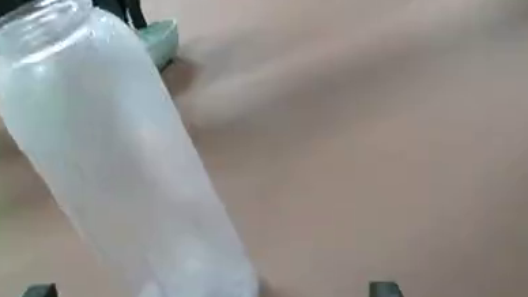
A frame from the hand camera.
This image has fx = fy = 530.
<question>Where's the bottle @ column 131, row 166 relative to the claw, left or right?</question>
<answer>Left</answer>
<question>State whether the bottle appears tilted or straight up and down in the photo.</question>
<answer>The bottle appears tilted, with its mouth toward the upper left.</answer>
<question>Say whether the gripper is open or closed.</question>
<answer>It is open.</answer>
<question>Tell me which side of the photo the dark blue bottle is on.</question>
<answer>The bottle is on the left side, but it is a cloudy, whitish translucent colour rather than dark blue.</answer>
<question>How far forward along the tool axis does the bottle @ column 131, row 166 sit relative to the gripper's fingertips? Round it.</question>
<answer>13cm</answer>
